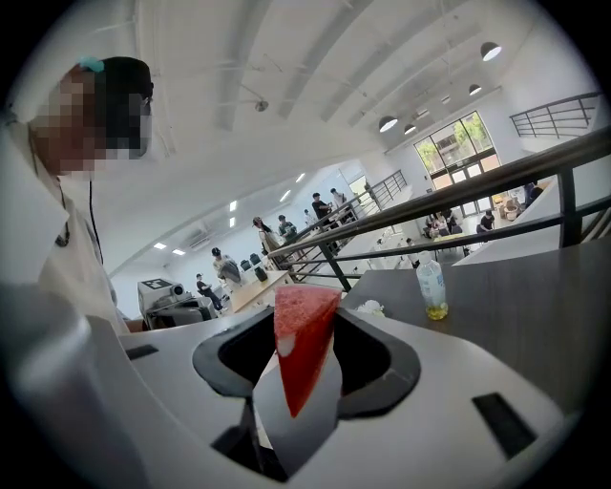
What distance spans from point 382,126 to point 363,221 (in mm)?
3593

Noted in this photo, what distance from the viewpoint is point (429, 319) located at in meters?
0.313

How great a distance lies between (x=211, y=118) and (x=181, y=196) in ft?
5.001

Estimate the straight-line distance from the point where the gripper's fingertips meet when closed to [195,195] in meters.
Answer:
2.683

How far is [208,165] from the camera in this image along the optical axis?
2113mm

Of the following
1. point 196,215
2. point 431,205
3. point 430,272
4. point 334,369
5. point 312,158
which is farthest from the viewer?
point 312,158

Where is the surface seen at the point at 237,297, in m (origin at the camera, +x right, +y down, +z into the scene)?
(-0.953, 0.826, 1.862)

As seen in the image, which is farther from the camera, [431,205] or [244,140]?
[244,140]

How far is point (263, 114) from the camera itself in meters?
2.521

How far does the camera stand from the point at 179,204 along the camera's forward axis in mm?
1822

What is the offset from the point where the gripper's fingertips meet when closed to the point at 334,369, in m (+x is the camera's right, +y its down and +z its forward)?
(0.100, 0.344, 0.242)

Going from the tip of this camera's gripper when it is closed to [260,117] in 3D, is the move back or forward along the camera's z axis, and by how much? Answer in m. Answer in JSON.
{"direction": "forward", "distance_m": 2.439}

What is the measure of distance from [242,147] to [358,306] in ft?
10.540

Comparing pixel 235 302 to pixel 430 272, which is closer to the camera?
pixel 430 272

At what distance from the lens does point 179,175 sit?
1843 mm

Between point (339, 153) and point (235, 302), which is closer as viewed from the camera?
point (235, 302)

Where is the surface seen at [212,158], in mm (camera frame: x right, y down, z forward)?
(-1670, -1484, 2157)

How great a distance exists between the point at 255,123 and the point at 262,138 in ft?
1.308

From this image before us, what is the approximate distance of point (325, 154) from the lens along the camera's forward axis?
360.8 centimetres

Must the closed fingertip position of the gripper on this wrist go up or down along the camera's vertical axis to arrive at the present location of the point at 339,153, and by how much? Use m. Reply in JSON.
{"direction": "up", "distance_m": 2.661}

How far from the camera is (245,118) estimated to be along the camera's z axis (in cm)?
232.9

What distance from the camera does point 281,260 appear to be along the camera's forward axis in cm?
247.9

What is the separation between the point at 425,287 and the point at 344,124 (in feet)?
18.821

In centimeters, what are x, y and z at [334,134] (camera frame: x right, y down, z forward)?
(96.4, -334.4, 392.7)

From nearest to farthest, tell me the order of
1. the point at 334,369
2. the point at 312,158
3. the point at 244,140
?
the point at 334,369 < the point at 244,140 < the point at 312,158

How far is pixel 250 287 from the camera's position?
2.043 m

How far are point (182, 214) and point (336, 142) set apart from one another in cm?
441.4
